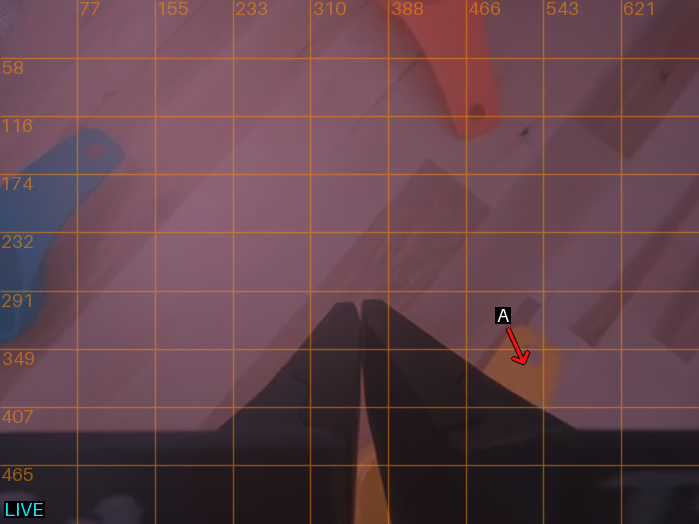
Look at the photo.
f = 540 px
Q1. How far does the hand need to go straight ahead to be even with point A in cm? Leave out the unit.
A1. 11.6

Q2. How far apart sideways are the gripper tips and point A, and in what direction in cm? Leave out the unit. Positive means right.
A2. +8.9

